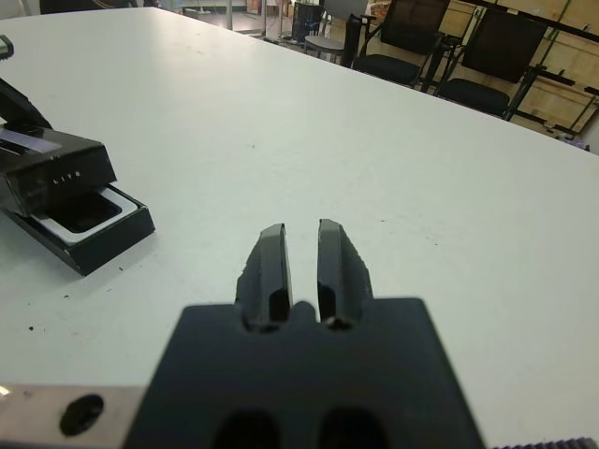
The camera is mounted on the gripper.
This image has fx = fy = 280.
Q1. Calculate the distance from the box located at 104,232 to the raised lid located at 56,168. Answer in centimeters. Just the number.
A1. 4.0

Q2. Which is farther from the spot the photo was taken from, the raised lid located at 56,168 or pixel 197,57?
A2. pixel 197,57

Q3. As seen in the photo, which lies farther from the camera: pixel 334,212 or the box located at 104,232?
A3. pixel 334,212

Q4. quick check: pixel 241,193 or pixel 70,224 closer to cam?
A4. pixel 70,224

Q5. Pixel 197,57 is how far from pixel 332,16 in centimeters? Just the number.
A5. 236.2

